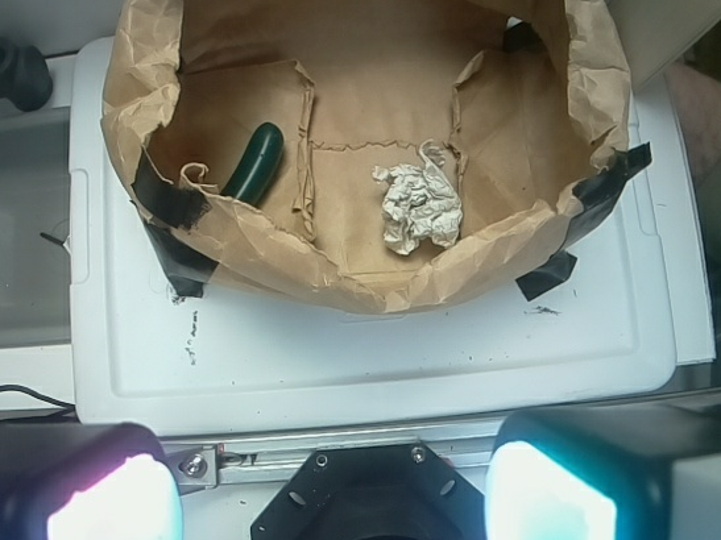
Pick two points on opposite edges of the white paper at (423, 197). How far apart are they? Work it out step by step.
Actual size: about 4.5 cm
Opposite edges: (382, 205), (455, 191)
Apparent size = sqrt((455 - 382)^2 + (205 - 191)^2) = 74 px
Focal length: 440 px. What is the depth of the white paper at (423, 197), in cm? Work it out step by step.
Depth = focal length * actual size / apparent size = 440 * 4.5 / 74 = 26.8 cm
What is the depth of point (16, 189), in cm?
39.0
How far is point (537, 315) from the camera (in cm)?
29.1
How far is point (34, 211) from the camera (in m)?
0.392
